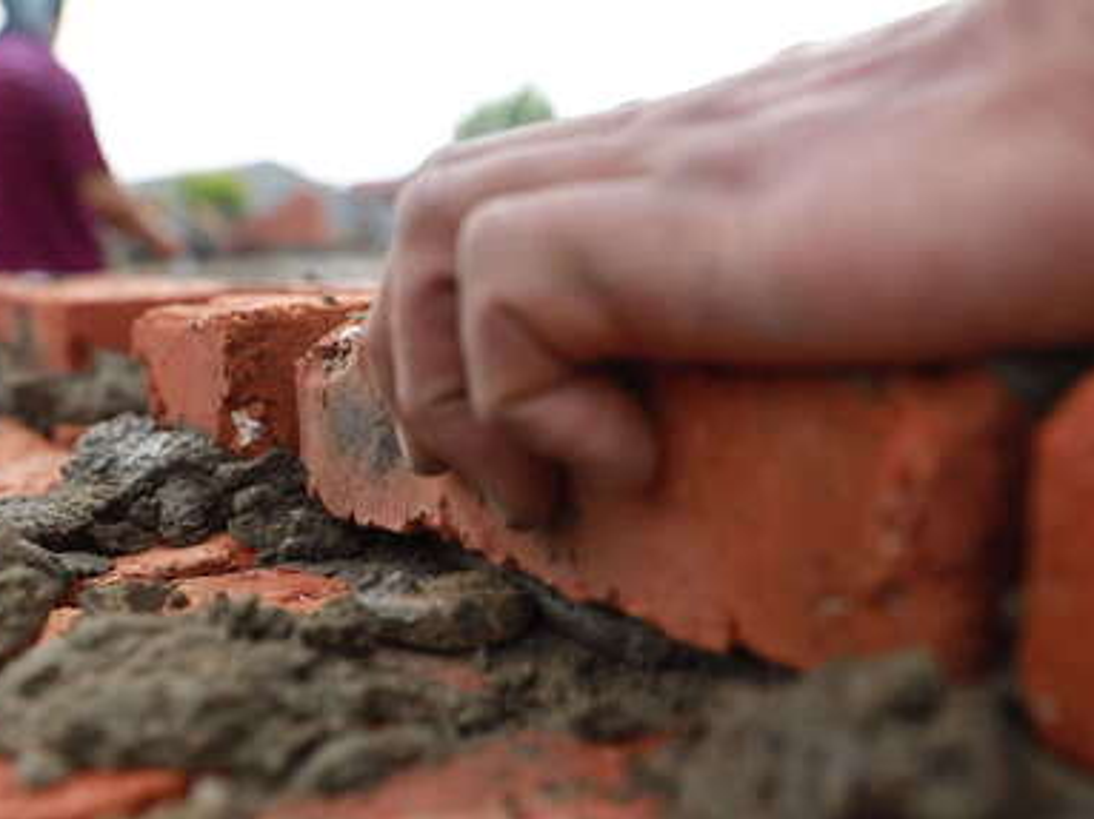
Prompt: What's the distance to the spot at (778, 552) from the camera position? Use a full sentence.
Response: From the look of it, the spot at (778, 552) is 38.2 cm from the camera.

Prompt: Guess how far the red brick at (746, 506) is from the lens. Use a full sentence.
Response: In this image, the depth of the red brick at (746, 506) is roughly 38.9 cm.

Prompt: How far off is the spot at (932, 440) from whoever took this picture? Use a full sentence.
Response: The camera is separated from the spot at (932, 440) by 34.6 cm.

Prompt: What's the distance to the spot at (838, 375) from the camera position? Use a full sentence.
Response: From where the picture was taken, the spot at (838, 375) is about 36.5 cm away.

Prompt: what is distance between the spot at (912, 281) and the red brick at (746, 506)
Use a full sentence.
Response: In the real scene, the spot at (912, 281) and the red brick at (746, 506) are separated by 8.4 cm, point to point.

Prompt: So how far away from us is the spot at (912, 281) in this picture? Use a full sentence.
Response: The picture puts the spot at (912, 281) at a depth of 33.4 cm.

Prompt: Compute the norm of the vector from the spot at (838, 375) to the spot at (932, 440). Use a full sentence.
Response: The estimated distance from the spot at (932, 440) to the spot at (838, 375) is 3.2 cm.

